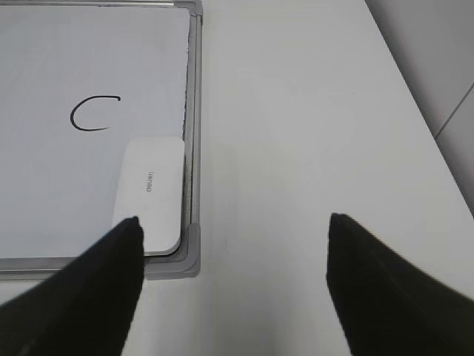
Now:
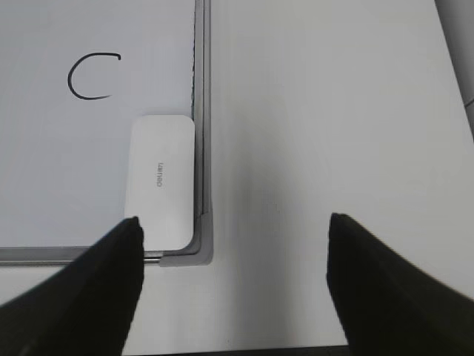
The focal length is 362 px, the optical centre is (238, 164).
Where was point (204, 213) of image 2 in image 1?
[191, 223]
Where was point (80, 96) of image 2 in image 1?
[80, 128]
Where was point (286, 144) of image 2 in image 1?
[271, 165]
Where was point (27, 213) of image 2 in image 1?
[13, 228]
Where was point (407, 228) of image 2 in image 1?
[397, 237]
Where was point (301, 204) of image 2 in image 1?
[289, 216]
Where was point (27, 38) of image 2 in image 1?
[37, 86]
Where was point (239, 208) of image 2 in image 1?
[228, 221]
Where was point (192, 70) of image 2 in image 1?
[184, 107]
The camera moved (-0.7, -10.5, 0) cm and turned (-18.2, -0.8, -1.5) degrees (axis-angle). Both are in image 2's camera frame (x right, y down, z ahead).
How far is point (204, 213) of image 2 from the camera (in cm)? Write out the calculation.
Match in image 1: (191, 223)
Lens distortion: small
With the camera's turn undone = (191, 223) rotated by (18.2, 0.8, 1.5) degrees = (196, 106)
Disparity in y = 106 - 213 = -107 px
Pixels from centre = 106 - 164 = -58 px
Depth = (focal length * move down - pixels from centre * move ahead) / disparity = (362 * (-10.5) - (-58) * 0) / (-107) = (-3801 - 0) / (-107) = -3801 / (-107) = 35.5 cm
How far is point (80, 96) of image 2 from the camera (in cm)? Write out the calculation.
Match in image 1: (80, 128)
Lens distortion: small
With the camera's turn undone = (80, 128) rotated by (18.2, 0.8, 1.5) degrees = (75, 0)
Disparity in y = 0 - 96 = -96 px
Pixels from centre = 0 - 164 = -164 px
Depth = (focal length * move down - pixels from centre * move ahead) / disparity = (362 * (-10.5) - (-164) * 0) / (-96) = (-3801 - 0) / (-96) = -3801 / (-96) = 39.6 cm
